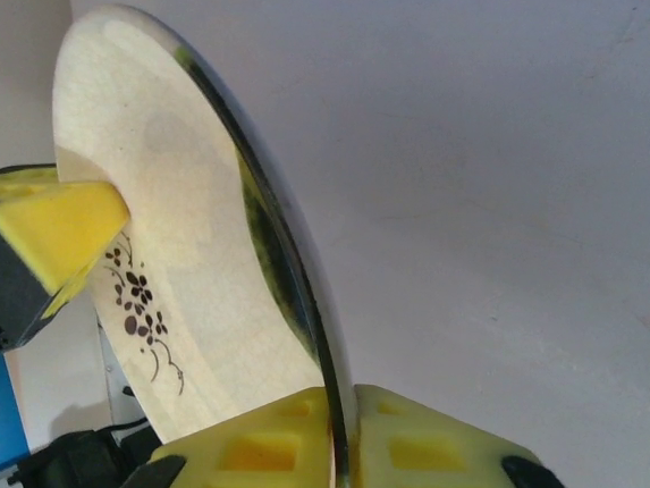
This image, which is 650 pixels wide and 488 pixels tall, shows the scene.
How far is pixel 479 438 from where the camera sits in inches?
2.65

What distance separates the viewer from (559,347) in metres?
0.160

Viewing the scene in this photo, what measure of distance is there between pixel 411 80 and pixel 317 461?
16.0 cm

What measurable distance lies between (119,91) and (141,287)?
7.7 centimetres

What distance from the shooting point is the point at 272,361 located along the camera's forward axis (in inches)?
5.24

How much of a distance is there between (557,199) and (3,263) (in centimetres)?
18.8

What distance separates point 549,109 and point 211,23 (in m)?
0.224

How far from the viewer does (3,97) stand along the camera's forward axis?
1.712ft

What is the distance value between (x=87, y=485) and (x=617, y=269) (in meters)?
0.435

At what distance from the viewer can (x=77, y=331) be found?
0.689 m

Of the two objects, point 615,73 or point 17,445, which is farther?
point 17,445

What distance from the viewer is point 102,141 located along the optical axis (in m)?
0.146

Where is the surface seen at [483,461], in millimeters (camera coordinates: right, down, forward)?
(22, 30, 61)

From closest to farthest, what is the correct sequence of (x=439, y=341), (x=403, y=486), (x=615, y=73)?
(x=403, y=486), (x=615, y=73), (x=439, y=341)

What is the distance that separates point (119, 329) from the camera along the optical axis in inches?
7.11

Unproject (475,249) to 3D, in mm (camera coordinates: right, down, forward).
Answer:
(61, 2, 178)

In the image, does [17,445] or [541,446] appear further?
[17,445]

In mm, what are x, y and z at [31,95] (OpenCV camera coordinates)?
(-351, -177, 538)

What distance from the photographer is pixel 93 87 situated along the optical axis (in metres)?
0.130

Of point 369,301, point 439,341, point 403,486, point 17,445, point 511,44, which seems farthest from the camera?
point 17,445

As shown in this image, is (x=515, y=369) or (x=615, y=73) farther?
(x=515, y=369)

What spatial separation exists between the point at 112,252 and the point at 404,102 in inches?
5.22

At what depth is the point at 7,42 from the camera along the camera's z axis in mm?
507
